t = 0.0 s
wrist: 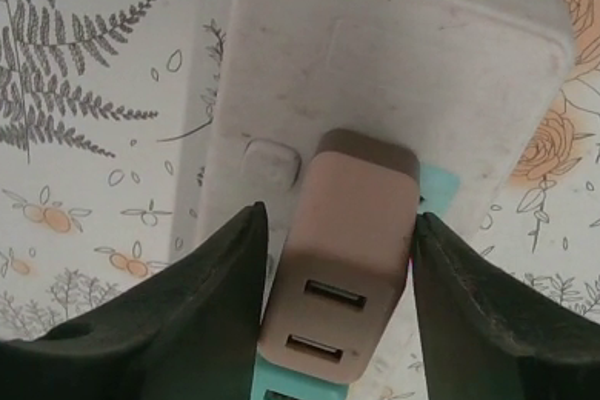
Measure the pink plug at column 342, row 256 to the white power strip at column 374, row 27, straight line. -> roughly 2.0 in
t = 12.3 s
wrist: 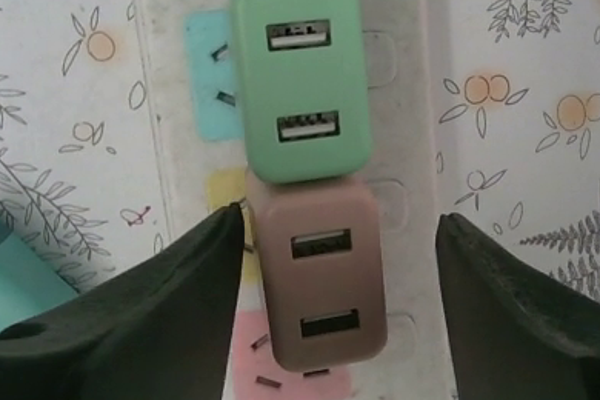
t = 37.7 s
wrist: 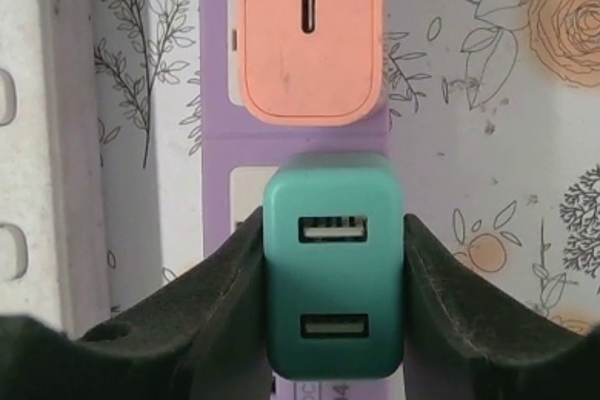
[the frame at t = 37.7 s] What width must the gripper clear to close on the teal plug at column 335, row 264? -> roughly 1.0 in
